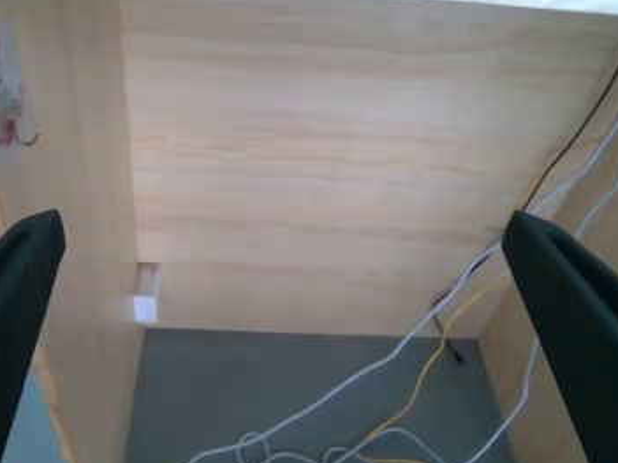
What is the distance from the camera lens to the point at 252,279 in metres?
1.167

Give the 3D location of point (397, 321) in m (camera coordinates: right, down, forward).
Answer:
(0.187, 0.197, 1.307)

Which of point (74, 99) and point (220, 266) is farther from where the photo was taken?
point (220, 266)

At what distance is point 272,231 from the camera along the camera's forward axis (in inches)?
42.61

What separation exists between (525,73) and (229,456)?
819 millimetres

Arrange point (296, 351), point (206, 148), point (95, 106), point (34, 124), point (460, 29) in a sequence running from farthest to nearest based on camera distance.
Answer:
point (296, 351) → point (206, 148) → point (460, 29) → point (95, 106) → point (34, 124)

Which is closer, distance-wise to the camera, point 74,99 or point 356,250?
point 74,99

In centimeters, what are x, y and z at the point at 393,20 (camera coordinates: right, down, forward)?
(11.2, -28.6, 83.7)

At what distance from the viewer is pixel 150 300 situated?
3.407ft

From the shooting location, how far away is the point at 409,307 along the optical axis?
127.7 centimetres

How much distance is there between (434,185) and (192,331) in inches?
22.82

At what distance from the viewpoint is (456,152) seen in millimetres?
1005

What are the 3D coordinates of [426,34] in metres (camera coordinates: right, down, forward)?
(0.161, -0.272, 0.858)

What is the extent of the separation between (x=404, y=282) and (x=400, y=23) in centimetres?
54.4

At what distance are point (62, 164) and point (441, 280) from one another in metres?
0.888

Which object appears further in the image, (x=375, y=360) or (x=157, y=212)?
(x=375, y=360)

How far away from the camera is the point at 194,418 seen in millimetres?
1121

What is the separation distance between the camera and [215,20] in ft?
2.627

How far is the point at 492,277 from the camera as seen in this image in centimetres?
122.7

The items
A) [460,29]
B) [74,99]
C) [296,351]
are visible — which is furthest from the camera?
[296,351]

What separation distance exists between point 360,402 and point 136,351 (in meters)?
0.460

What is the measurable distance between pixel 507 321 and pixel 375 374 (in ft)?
0.939

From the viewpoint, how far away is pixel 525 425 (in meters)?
1.174
